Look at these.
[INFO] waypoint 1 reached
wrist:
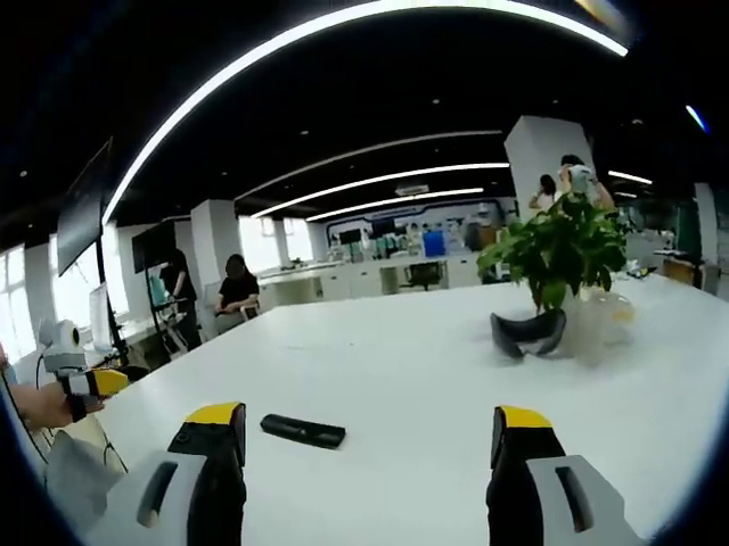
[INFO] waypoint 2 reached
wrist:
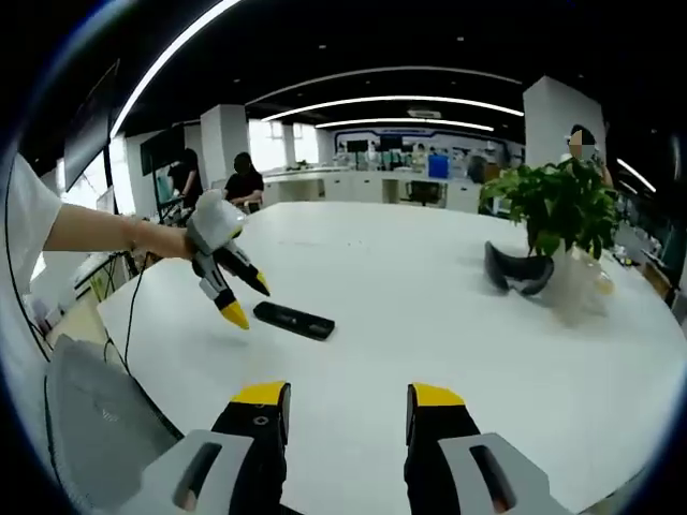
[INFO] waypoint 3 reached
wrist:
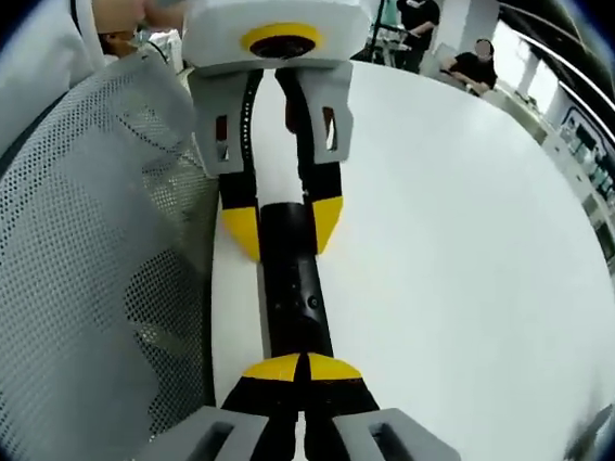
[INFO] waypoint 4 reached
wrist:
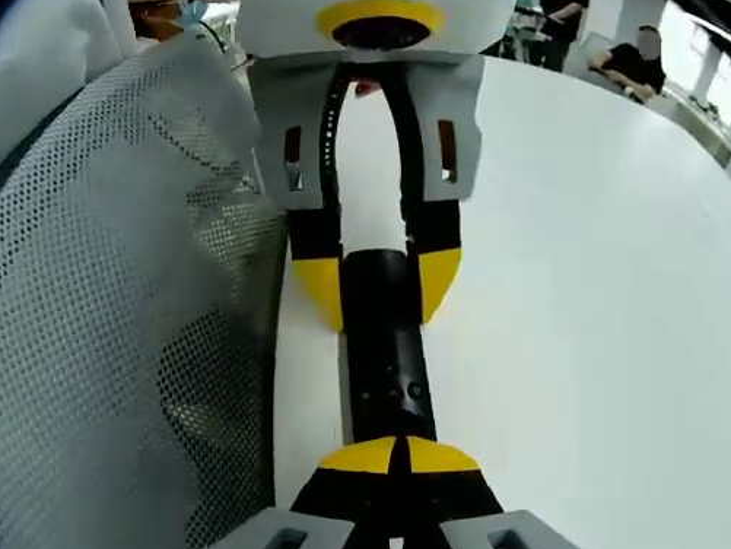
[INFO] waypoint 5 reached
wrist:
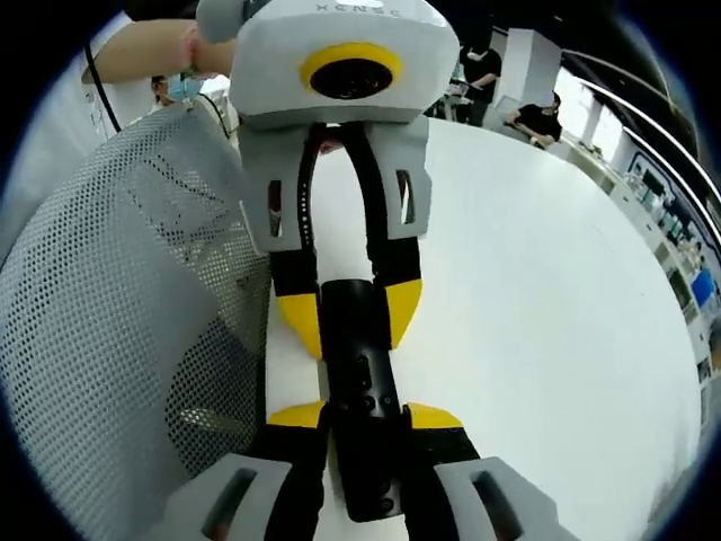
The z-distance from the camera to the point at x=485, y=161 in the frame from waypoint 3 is 31.1 cm.
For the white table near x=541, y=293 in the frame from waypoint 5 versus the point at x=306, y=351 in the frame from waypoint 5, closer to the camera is the point at x=306, y=351 in the frame from waypoint 5.
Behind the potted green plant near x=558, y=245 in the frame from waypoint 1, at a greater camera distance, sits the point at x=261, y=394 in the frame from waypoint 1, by 9.6 cm.
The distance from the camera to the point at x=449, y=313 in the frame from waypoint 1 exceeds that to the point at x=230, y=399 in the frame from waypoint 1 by 34.8 cm.
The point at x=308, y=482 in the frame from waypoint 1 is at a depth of 22.6 cm.
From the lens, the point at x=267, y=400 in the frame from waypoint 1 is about 42.7 cm away.
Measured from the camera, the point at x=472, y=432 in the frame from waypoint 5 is 12.4 cm away.
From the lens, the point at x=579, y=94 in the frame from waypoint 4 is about 46.1 cm away.
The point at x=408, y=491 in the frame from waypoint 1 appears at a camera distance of 19.8 cm.
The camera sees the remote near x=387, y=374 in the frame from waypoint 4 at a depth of 14.7 cm.
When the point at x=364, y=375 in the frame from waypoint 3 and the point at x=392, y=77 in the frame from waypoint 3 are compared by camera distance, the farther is the point at x=392, y=77 in the frame from waypoint 3.
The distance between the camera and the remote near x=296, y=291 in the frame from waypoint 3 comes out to 15.4 cm.
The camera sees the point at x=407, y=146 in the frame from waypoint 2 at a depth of 448.8 cm.
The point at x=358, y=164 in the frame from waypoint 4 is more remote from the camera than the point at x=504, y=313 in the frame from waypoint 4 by 9.0 cm.
